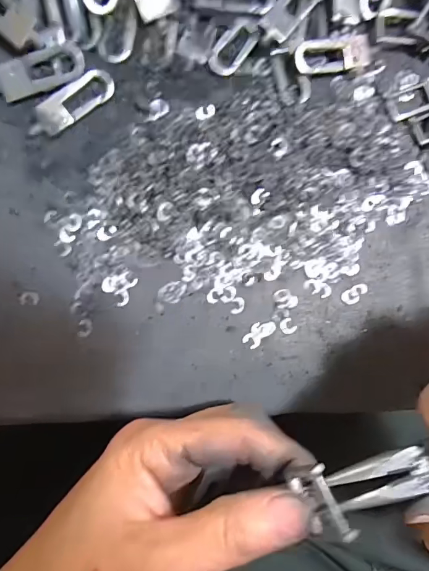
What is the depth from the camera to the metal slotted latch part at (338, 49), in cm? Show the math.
Edge pixels: (294, 60), (370, 51)
Physical size across the line of sight ≈ 3.8 cm
Apparent size = √((370 − 294)² + (60 − 51)²) = 77 px
Focal length ≈ 430 px
Depth = focal length × physical size / apparent size = 430 × 3.8 / 77 = 21.2 cm
